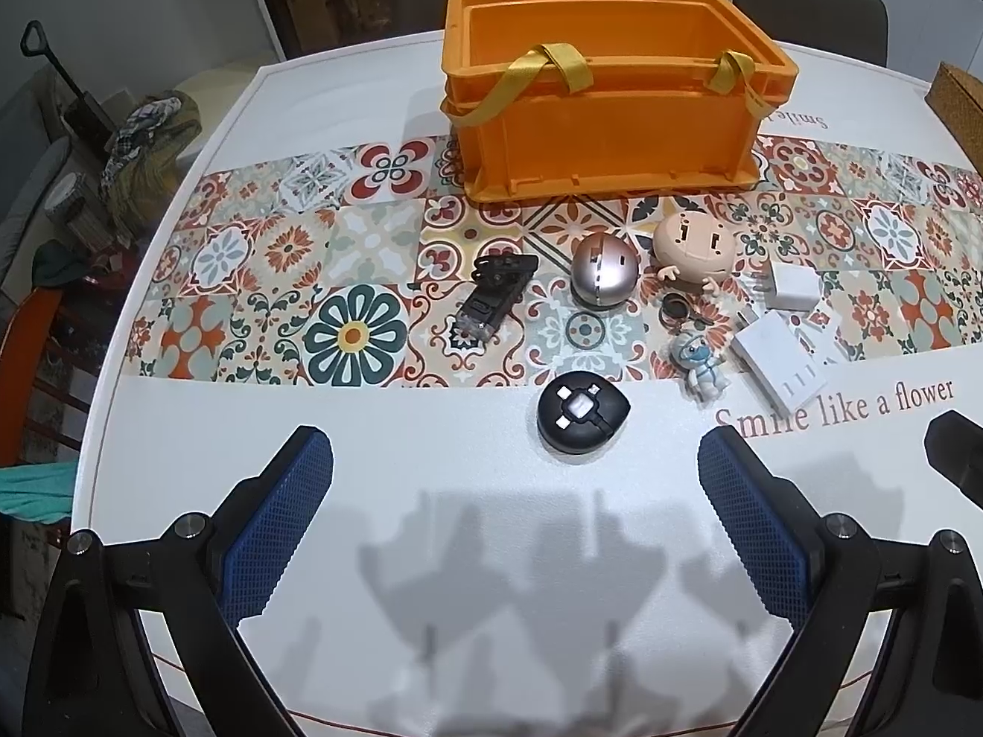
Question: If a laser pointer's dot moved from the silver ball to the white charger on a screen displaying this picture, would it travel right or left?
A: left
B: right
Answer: B

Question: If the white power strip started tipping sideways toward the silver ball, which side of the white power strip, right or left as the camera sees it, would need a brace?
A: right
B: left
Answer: B

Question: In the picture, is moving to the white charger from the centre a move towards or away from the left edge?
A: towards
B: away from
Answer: B

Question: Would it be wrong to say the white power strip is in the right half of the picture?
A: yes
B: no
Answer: B

